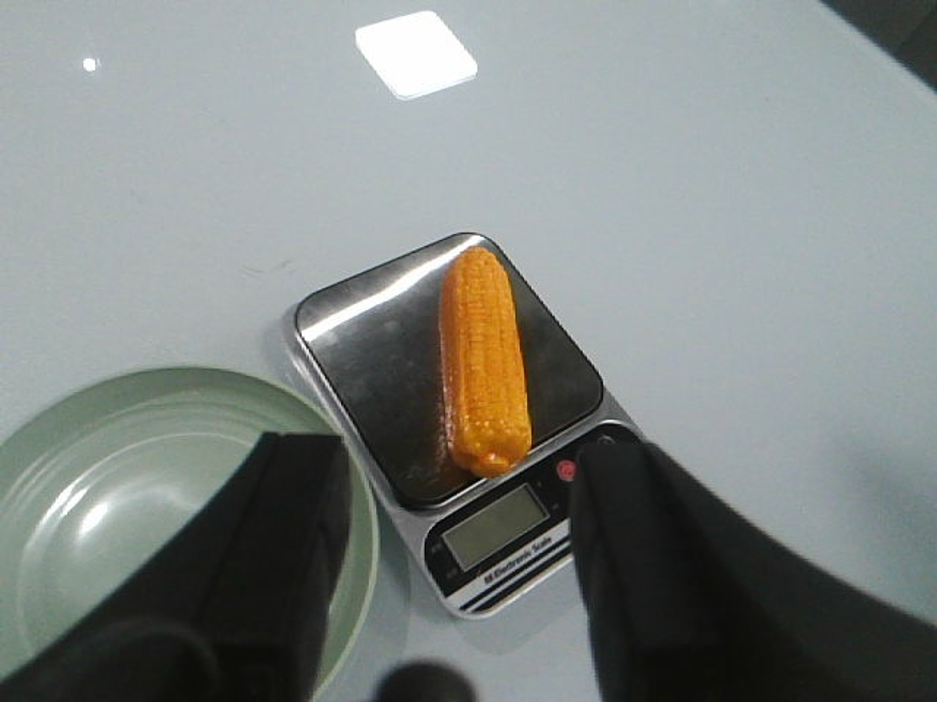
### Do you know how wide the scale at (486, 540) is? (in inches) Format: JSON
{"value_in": 5.5}

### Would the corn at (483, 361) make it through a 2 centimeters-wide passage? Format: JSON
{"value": false}

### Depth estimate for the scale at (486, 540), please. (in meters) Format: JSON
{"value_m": 0.364}

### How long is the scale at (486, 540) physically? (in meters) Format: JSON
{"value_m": 0.196}

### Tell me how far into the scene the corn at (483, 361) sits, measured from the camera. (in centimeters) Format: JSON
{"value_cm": 36.1}

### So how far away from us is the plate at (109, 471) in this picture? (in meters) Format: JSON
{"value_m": 0.369}

